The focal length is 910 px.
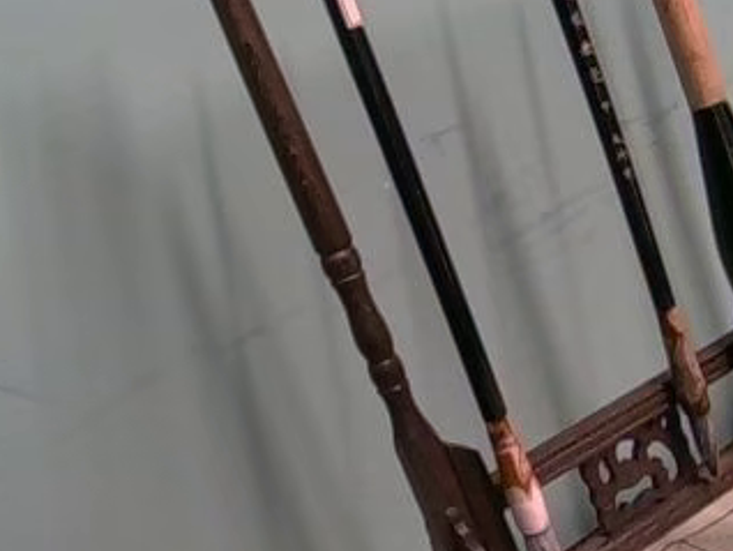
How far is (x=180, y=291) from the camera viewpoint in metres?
0.369

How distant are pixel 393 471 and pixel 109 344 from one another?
13.9cm

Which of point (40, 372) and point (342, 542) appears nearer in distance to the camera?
point (40, 372)

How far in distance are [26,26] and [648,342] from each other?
12.14 inches

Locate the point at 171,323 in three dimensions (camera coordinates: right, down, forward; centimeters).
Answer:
(-8.0, 2.0, 37.0)

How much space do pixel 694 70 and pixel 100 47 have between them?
0.215 metres

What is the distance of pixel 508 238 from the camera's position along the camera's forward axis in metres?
0.413

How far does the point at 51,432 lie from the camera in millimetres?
359

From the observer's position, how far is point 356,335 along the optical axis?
0.893ft

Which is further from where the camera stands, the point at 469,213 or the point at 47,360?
the point at 469,213

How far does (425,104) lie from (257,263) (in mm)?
98

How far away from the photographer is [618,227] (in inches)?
16.73

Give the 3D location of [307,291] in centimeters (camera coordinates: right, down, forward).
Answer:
(-2.5, 0.7, 38.3)

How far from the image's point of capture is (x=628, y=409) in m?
0.314

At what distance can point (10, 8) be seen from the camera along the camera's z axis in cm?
33.4

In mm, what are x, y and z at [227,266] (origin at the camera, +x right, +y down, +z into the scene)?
(-57, -4, 372)

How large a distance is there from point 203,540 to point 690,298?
0.257 m

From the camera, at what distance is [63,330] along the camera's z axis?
355 mm

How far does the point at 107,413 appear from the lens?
0.365 meters

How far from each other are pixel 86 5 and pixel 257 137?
8.1cm

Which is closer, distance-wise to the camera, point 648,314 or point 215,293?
point 215,293
